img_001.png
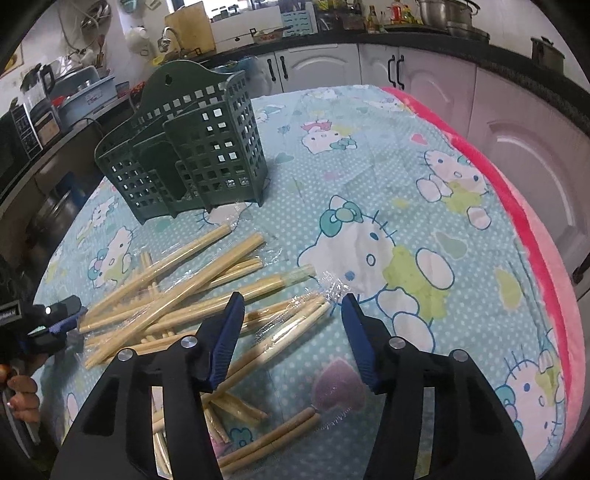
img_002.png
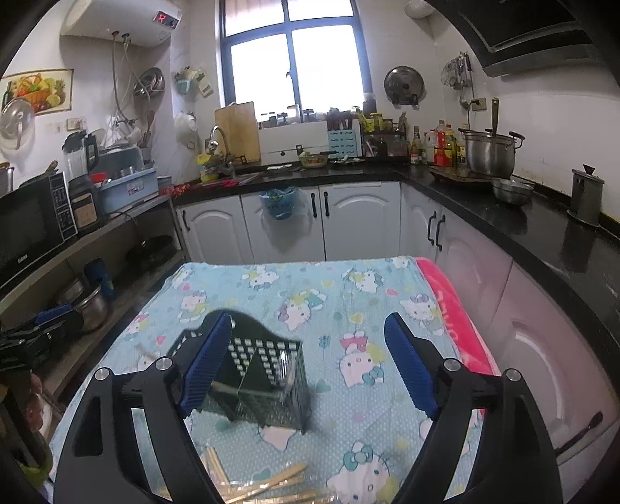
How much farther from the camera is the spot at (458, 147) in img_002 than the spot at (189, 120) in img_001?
0.930 metres.

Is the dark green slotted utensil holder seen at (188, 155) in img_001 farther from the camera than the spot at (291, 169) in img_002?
No.

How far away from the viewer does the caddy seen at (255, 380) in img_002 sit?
About 0.268 metres.

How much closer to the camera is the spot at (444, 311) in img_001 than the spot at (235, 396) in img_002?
0.107 metres.

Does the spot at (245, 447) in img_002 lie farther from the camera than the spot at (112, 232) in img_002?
No.

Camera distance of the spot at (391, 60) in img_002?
About 1.210 metres.

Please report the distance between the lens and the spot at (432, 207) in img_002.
About 0.763 metres.

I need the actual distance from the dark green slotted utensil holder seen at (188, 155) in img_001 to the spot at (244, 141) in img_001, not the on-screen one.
About 0.053 metres.

